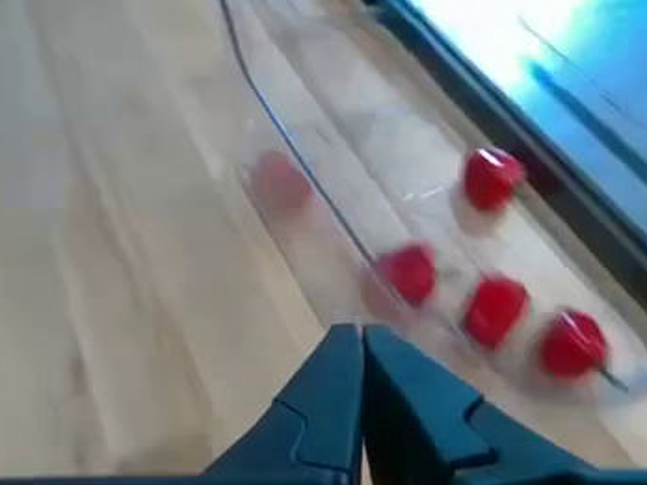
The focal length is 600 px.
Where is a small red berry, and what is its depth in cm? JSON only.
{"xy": [497, 303], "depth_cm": 28.6}
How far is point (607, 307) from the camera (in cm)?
32.3
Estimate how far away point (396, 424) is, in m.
0.08
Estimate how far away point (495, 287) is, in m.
0.29
